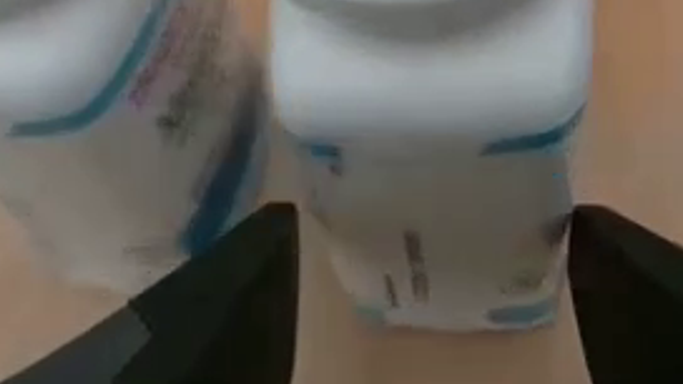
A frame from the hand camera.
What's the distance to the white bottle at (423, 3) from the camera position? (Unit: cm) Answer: 7.4 cm
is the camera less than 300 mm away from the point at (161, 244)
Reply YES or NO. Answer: YES
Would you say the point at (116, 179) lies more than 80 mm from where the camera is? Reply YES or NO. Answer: YES
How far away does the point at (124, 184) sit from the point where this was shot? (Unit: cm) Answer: 11.4 cm
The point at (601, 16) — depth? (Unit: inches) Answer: 6.3 in
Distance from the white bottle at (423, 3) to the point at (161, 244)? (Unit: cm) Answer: 7.0 cm
